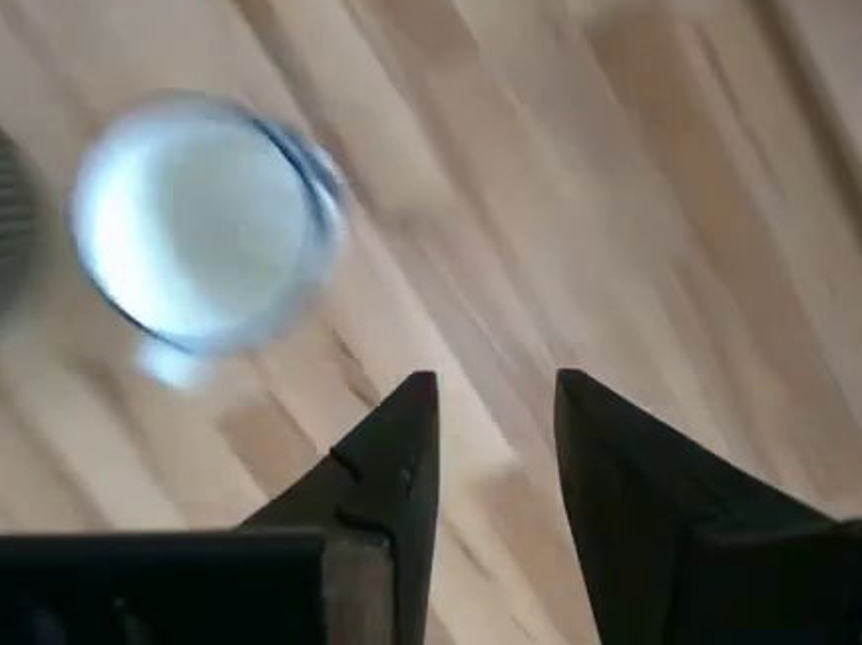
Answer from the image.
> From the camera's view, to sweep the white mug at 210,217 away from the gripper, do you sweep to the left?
Yes
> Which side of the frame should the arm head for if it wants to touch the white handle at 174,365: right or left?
Left
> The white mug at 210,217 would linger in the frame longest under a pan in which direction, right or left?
Left
